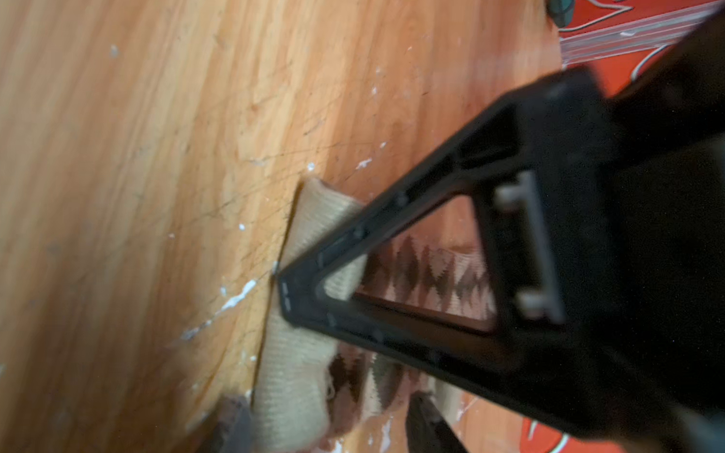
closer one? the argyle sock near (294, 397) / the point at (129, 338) the point at (129, 338)
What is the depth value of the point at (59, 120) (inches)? about 2.3 in
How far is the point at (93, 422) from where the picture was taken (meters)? about 0.067 m
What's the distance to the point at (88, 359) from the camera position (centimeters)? about 6.5 cm
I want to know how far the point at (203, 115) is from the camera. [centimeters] about 8.4 cm
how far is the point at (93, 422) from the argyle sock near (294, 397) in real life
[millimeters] about 54 mm
